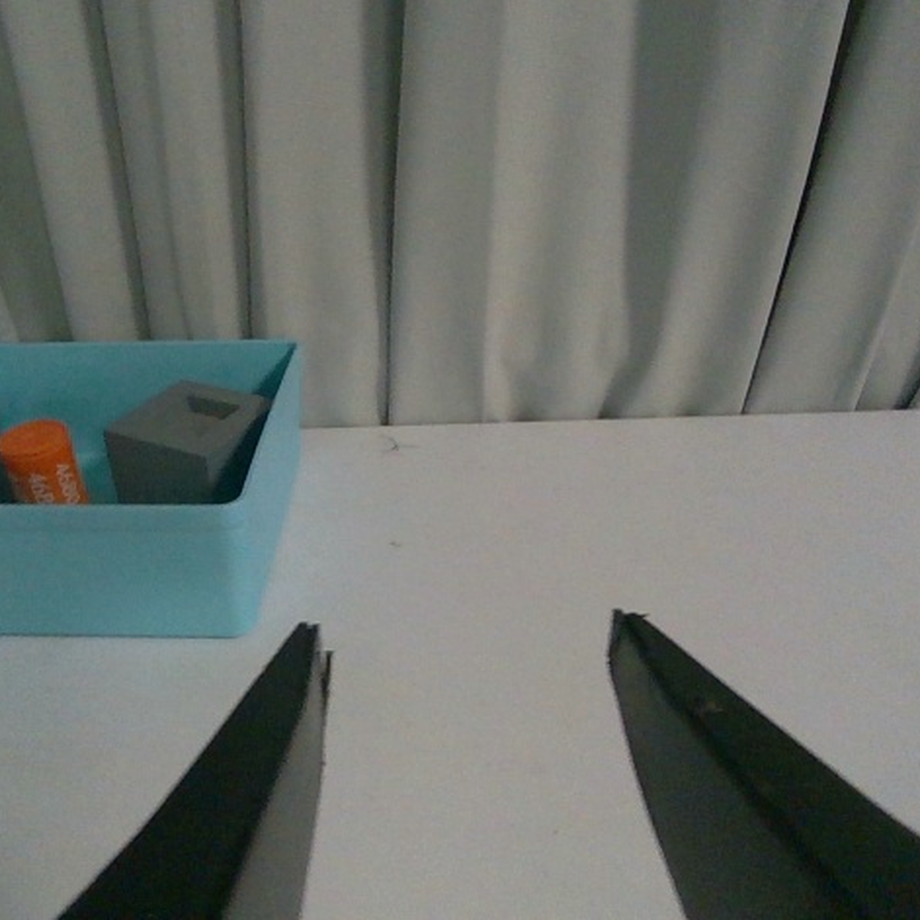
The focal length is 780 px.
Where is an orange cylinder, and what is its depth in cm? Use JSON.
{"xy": [38, 450], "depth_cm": 50.9}
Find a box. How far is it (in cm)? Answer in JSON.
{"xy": [120, 569], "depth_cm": 44.2}
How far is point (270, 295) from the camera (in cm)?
62.7
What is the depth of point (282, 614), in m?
0.496
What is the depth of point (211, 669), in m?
0.458
